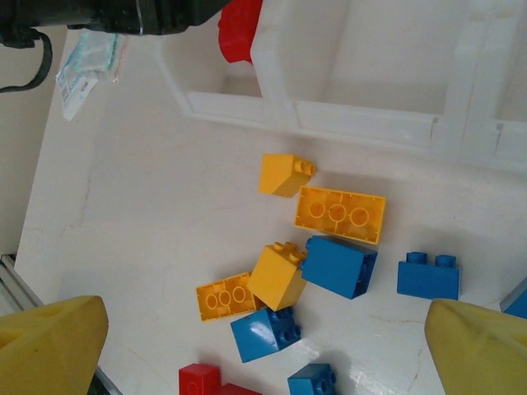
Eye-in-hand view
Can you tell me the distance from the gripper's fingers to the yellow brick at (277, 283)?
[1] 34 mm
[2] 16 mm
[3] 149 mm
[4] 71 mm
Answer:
3
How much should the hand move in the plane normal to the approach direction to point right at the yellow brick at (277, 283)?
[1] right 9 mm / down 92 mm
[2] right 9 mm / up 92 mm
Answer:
1
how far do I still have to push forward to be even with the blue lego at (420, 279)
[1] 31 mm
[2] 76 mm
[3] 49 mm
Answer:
2
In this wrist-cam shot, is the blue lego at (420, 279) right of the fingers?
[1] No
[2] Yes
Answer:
2
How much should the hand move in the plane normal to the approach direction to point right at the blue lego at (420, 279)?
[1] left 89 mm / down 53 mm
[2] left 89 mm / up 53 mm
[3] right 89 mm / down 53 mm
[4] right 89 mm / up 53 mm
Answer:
3
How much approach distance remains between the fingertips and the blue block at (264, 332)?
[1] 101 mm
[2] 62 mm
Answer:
1
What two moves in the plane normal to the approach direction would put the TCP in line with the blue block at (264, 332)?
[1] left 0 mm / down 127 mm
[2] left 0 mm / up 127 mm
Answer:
1
